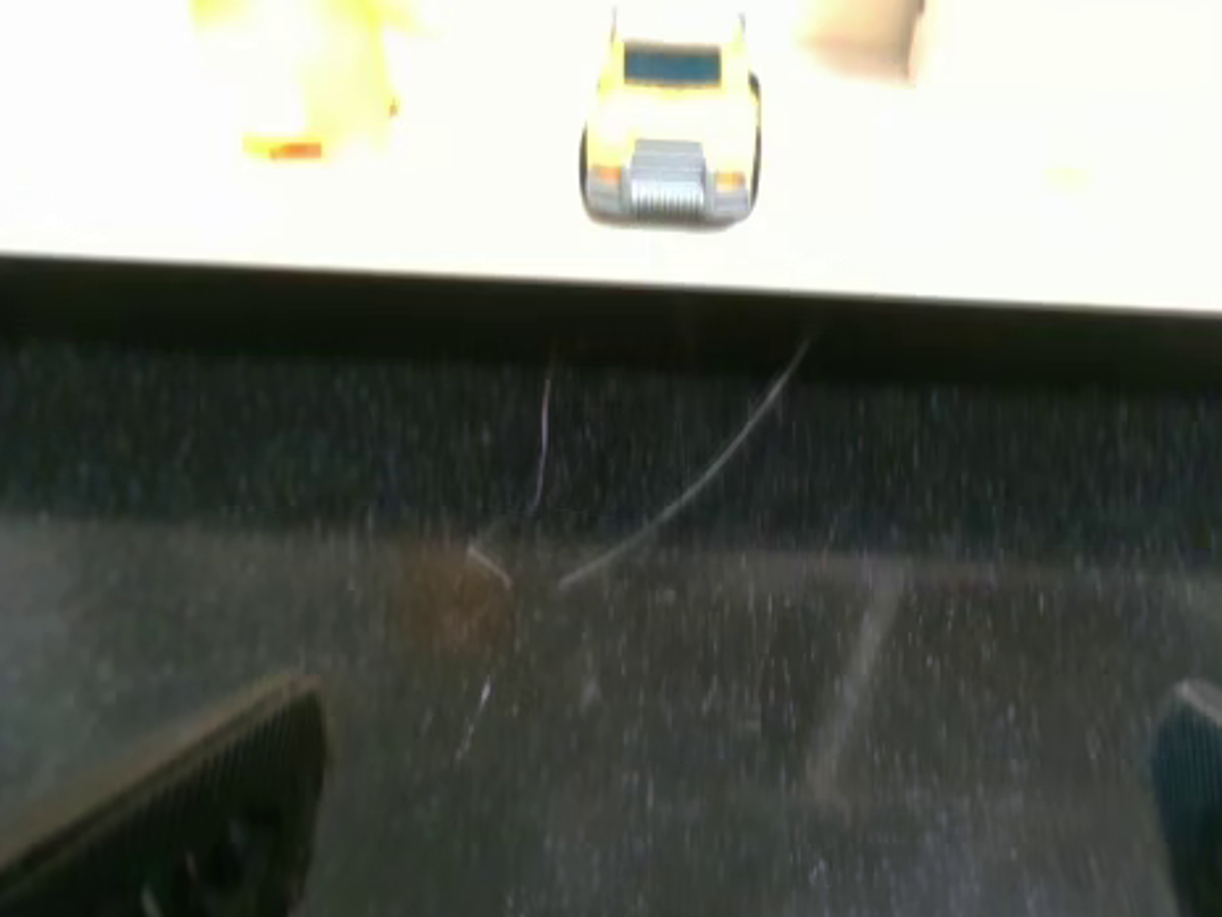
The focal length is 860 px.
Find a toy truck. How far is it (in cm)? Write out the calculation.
Location: (667, 159)
Edges: (591, 117), (759, 117)
Size in the image = 759 - 591 = 168 px
Actual size ~ 5.4 cm
Depth = focal length * actual size / size in the image = 860 * 5.4 / 168 = 27.6 cm
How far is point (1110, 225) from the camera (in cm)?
32.2
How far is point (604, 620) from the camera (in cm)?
30.1
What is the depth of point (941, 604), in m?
0.310
